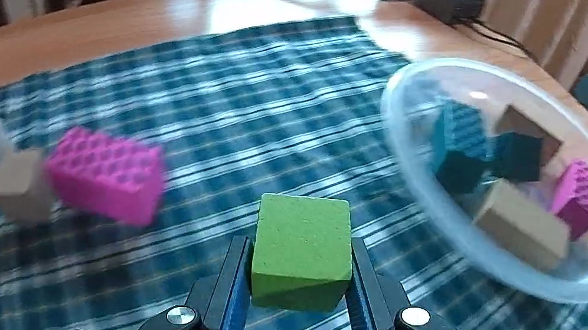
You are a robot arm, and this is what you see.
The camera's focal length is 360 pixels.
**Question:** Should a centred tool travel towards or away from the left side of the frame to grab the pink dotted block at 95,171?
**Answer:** towards

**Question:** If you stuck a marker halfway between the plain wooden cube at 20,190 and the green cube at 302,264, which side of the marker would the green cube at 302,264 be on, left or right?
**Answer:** right

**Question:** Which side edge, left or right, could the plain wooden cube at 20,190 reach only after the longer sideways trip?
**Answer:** right

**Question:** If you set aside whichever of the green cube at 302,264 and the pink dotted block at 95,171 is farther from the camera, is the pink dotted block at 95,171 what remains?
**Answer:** no

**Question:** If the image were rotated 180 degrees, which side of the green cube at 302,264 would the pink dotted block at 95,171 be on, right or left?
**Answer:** right

